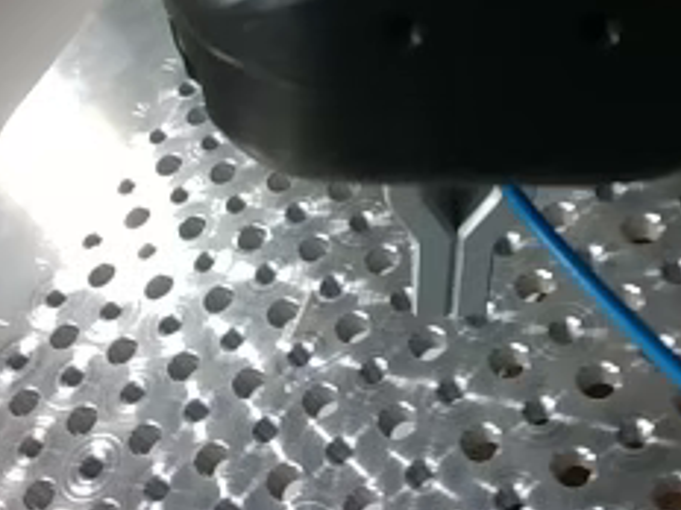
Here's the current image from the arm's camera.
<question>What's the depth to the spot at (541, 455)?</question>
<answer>18.5 centimetres.</answer>
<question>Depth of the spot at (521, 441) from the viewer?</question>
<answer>18.8 centimetres.</answer>
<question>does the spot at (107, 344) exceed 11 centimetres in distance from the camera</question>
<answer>Yes.</answer>
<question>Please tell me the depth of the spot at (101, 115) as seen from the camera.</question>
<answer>29.4 centimetres.</answer>
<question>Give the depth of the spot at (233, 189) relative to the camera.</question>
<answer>25.7 centimetres.</answer>
